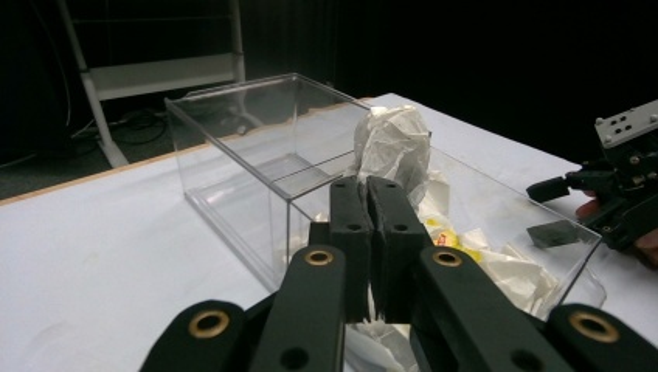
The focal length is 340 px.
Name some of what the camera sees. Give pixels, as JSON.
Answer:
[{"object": "crumpled white paper", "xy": [394, 146]}]

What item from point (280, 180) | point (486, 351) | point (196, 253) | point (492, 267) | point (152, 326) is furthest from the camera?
point (280, 180)

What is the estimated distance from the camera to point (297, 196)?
8.06 inches

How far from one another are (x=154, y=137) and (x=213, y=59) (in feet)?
1.688

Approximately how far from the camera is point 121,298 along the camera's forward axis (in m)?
0.261

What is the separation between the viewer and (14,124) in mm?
1222

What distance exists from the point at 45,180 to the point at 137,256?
4.927 ft

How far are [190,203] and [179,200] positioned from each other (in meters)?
0.013

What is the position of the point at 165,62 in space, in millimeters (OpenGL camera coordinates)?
(-796, 601, -1626)

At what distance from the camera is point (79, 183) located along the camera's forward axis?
38.3 cm

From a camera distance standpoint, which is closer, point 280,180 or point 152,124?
point 280,180

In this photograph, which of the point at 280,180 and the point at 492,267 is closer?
the point at 492,267

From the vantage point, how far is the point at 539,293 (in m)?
0.219

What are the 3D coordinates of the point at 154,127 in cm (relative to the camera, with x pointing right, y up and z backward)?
(-96.7, 32.4, -185.5)

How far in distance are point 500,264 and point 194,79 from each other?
6.023 ft

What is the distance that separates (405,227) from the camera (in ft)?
0.266

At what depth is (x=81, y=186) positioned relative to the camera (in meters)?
0.366

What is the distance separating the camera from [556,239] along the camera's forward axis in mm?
235
